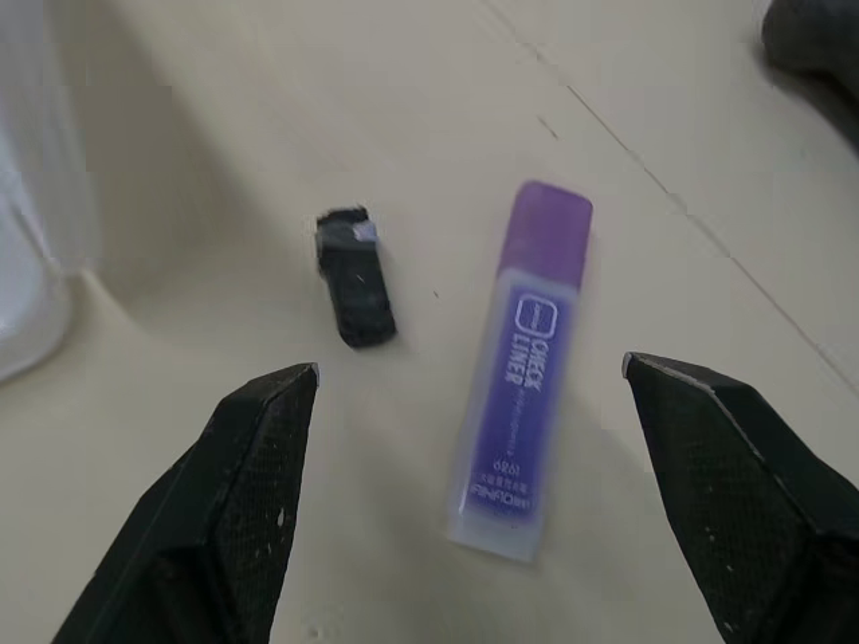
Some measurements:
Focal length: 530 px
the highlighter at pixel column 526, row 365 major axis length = 117 mm.
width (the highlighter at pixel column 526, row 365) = 25 mm.
